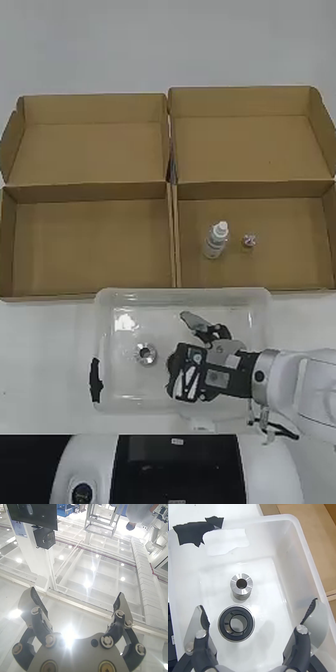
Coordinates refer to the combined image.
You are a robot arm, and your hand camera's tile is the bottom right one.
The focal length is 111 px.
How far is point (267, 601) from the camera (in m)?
0.236
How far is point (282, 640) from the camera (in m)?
0.224
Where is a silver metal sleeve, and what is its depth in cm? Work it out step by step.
Location: (241, 585)
Edge pixels: (231, 588), (252, 585)
Size in the image = √((252 - 231)² + (588 - 585)²) = 21 px
Physical size ≈ 3.6 cm
Distance from the camera = focal length · physical size / size in the image = 111 · 3.6 / 21 = 19.0 cm
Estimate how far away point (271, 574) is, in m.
0.248
